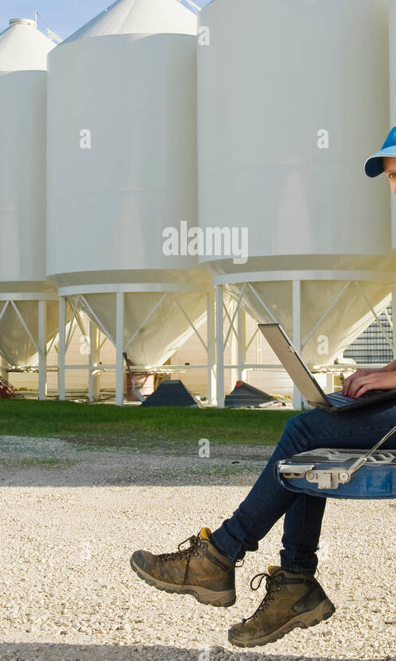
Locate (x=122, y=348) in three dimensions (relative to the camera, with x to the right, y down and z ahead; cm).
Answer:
(-190, 44, 2470)

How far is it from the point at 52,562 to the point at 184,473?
4621 millimetres

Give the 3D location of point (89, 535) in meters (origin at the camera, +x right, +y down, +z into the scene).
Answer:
(-0.80, 1.51, 7.34)

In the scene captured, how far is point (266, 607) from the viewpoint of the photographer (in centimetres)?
408

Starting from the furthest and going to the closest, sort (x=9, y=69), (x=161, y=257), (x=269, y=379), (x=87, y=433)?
(x=269, y=379) > (x=9, y=69) > (x=161, y=257) > (x=87, y=433)

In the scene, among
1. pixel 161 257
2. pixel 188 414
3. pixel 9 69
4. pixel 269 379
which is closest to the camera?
pixel 188 414

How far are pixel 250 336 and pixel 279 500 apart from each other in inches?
1162

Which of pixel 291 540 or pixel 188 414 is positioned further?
pixel 188 414

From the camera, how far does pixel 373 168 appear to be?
4.19m

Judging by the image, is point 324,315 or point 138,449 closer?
point 138,449

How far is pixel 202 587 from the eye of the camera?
409 cm

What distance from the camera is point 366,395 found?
4041 millimetres

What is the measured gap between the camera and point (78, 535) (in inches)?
289

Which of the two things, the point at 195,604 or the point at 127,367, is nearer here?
the point at 195,604

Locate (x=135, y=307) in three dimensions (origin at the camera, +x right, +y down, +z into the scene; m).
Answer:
(-1.60, -0.60, 24.94)

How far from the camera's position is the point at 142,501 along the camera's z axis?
9.01 metres

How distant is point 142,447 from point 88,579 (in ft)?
26.0

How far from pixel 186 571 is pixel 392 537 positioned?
3.41 m

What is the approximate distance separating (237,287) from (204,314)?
4.51 metres

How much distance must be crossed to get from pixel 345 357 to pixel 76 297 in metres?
20.1

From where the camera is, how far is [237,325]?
2682cm

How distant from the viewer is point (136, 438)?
15.0 metres

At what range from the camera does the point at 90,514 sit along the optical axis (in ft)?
27.2
